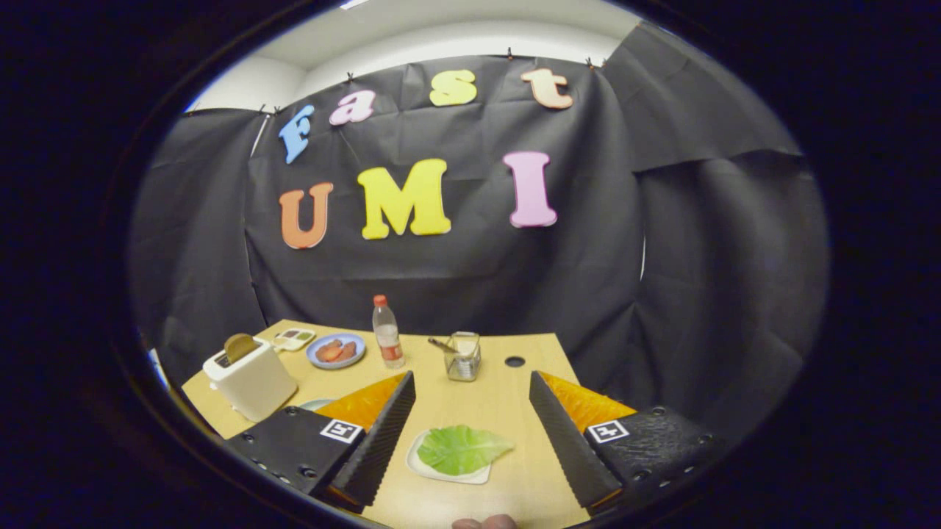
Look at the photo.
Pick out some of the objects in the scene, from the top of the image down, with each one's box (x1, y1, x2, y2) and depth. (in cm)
1. pink letter: [503, 151, 557, 228], 77.8 cm
2. yellow letter: [357, 159, 451, 240], 79.8 cm
3. orange letter: [279, 182, 333, 249], 82.5 cm
4. clear plastic bottle: [372, 295, 405, 369], 54.4 cm
5. glass jar: [444, 331, 481, 381], 52.7 cm

